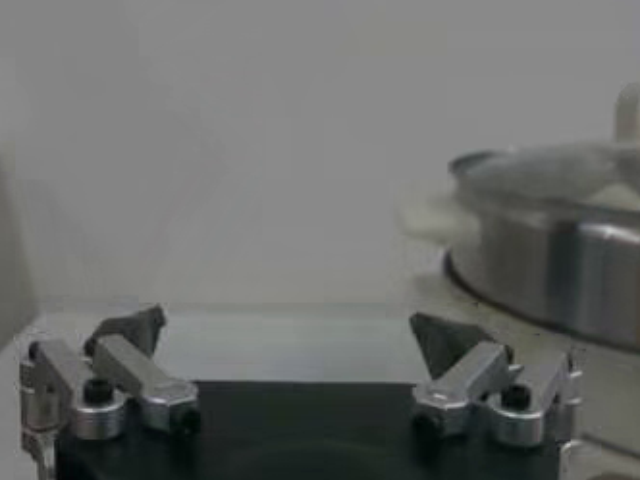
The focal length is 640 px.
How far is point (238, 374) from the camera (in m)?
0.600
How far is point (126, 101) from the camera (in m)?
0.739
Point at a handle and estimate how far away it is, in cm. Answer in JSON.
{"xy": [436, 222], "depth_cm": 40.5}
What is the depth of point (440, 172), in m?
0.718
